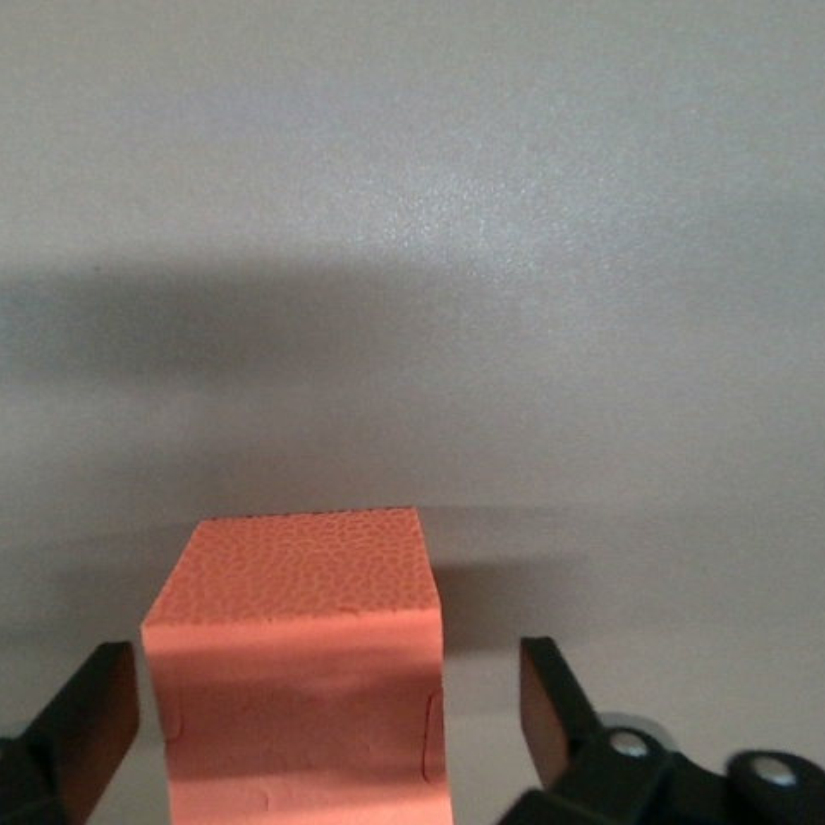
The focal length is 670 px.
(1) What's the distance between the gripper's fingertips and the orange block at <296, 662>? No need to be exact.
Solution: About 37 millimeters from the orange block at <296, 662>.
